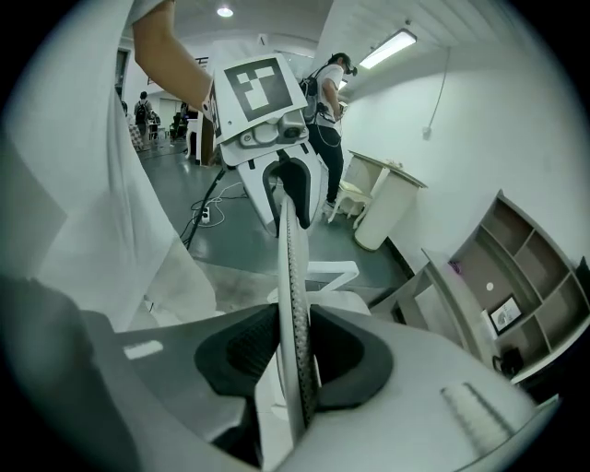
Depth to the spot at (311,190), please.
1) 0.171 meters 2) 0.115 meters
1
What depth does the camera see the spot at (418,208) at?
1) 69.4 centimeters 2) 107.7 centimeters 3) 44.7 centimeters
2
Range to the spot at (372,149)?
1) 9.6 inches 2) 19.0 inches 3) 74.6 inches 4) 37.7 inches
3
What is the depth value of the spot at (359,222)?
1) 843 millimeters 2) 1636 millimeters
2
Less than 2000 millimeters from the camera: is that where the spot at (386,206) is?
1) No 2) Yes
2
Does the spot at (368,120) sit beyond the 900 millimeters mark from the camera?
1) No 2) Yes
2
